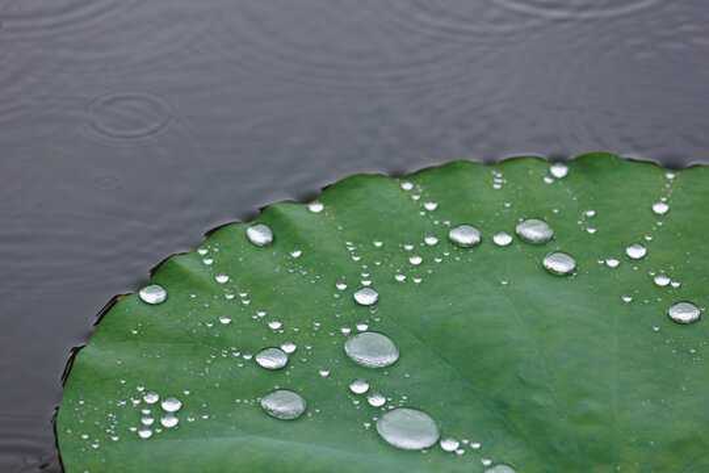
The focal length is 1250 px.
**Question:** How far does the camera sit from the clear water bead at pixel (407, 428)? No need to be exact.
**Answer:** 12 inches.

